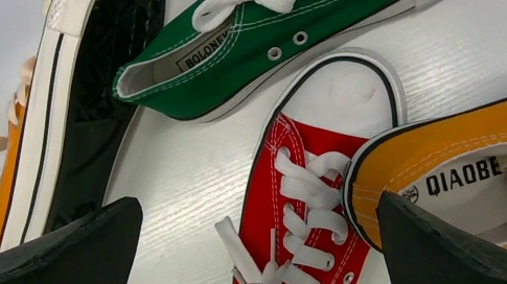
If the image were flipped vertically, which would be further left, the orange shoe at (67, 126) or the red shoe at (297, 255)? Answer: the orange shoe
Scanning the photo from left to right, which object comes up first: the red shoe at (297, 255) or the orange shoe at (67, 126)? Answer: the orange shoe
